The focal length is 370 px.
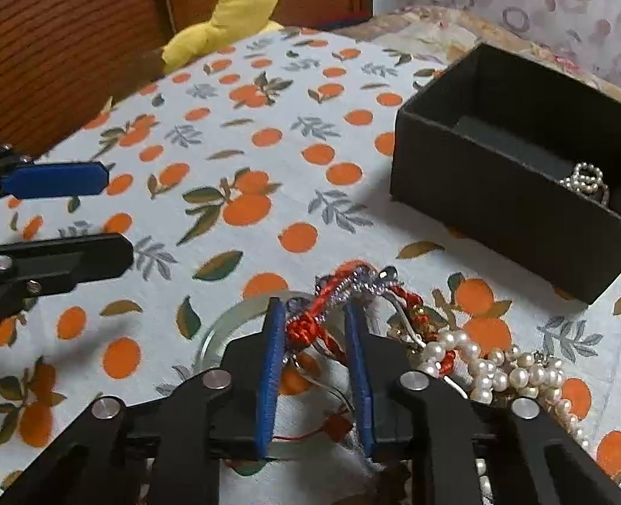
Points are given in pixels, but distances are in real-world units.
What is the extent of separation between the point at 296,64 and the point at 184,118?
0.121m

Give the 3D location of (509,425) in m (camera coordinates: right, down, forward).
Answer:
(0.043, 0.039, 0.065)

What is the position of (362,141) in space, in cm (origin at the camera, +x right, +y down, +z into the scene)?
(3.4, -7.2, 22.9)

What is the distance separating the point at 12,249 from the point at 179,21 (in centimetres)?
80.8

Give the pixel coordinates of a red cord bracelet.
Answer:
[311,331]

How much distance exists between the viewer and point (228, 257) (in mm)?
182

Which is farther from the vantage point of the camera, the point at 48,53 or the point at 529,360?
the point at 48,53

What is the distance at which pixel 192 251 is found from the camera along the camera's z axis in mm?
185

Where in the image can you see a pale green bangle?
[222, 325]

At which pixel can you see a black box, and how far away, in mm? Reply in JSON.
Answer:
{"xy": [518, 177], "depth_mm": 131}

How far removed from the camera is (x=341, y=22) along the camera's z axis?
1.026 meters

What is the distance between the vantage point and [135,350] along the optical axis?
15.3 cm

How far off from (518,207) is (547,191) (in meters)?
0.018

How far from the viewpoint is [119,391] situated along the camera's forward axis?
0.460 ft

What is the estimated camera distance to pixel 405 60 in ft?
1.002

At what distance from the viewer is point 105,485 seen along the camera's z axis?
4.9 cm

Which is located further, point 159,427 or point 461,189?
point 461,189

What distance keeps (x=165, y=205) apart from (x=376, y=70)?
21.8 cm

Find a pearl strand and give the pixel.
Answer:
[584,180]

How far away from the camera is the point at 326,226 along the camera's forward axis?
0.189 metres
